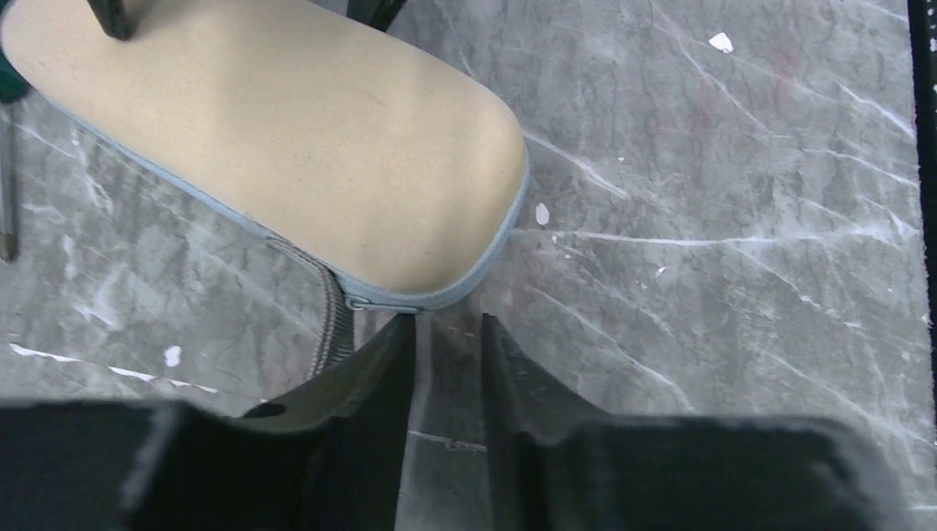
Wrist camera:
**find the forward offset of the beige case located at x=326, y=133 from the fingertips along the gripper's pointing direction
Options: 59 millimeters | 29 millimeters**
29 millimeters

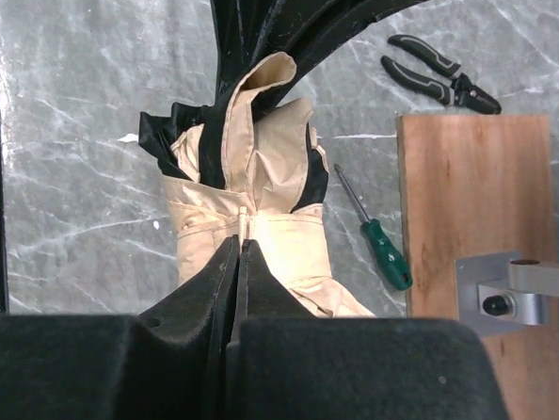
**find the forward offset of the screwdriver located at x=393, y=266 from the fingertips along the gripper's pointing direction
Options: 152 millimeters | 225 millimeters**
152 millimeters

